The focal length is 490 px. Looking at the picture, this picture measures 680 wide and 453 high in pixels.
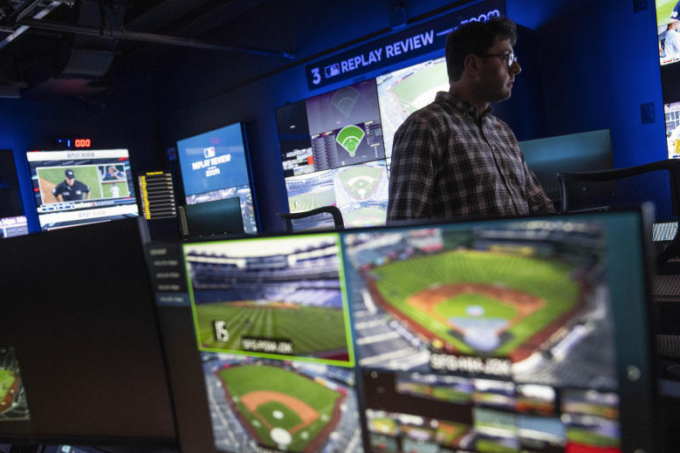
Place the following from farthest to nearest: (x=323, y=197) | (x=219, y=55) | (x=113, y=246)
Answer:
(x=219, y=55) → (x=323, y=197) → (x=113, y=246)

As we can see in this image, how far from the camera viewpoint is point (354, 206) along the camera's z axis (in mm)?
4787

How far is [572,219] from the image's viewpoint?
0.42m

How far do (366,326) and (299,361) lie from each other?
0.41 ft

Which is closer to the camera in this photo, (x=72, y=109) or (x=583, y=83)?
(x=583, y=83)

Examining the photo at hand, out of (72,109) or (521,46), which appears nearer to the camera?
(521,46)

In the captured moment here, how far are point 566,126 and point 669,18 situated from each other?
0.87 m

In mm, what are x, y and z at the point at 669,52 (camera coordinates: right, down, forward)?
(2077, -1095, 3120)

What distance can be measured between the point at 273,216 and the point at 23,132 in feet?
10.6

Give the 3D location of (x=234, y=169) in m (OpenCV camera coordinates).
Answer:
(-1.27, -0.68, 5.93)

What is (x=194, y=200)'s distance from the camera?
6.48m

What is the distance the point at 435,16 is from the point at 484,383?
14.1 ft

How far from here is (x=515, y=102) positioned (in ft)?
11.2

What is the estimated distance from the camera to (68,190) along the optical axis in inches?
240

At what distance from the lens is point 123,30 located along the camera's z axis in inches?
189

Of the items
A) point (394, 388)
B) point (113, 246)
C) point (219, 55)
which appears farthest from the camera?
point (219, 55)

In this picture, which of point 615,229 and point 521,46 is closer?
point 615,229

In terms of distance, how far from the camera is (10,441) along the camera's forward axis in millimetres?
1005

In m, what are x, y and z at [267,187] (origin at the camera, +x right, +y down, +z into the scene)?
(-0.86, -0.46, 5.85)

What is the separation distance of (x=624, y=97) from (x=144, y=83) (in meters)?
6.16

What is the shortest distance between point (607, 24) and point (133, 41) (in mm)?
5508

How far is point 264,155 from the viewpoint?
5.82m

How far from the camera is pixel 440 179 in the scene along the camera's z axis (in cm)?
162
